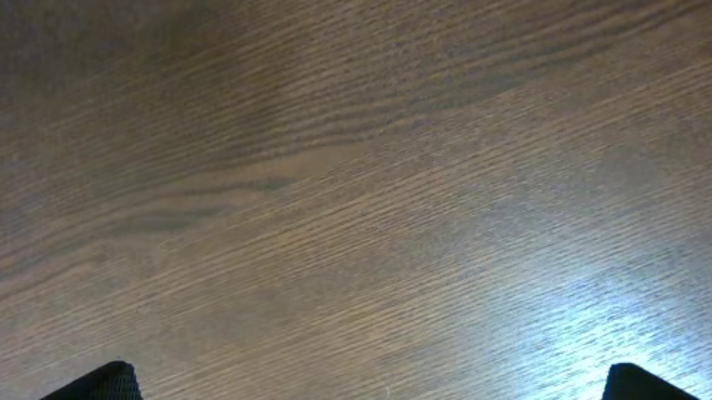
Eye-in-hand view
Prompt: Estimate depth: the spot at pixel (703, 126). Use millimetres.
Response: ~227mm

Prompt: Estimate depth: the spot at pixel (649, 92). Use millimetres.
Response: ~226mm

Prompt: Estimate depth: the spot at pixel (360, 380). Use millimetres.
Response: ~244mm

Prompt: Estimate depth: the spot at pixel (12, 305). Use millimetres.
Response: ~247mm

